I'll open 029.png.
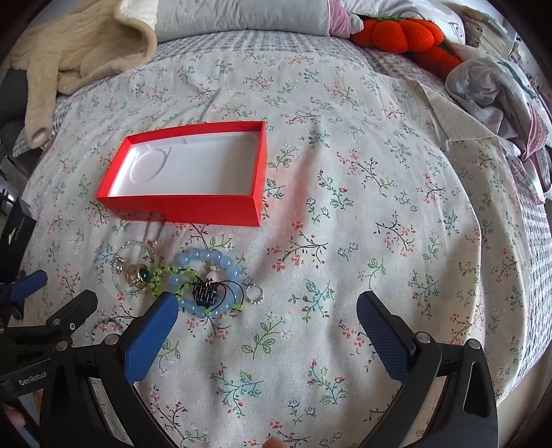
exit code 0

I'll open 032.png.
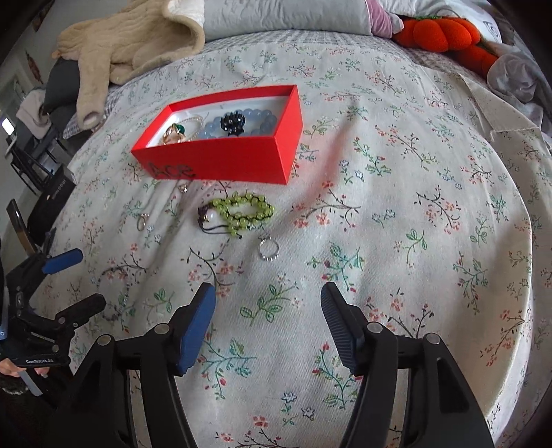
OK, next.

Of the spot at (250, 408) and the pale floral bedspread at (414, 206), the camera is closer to the spot at (250, 408).
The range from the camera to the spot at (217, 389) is 4.7 inches.
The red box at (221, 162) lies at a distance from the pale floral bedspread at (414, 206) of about 7.2 inches.
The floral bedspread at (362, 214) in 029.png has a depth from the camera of 8.6 inches.
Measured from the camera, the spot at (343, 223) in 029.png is 8.5 inches away.
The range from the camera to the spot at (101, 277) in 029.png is 7.7 inches.
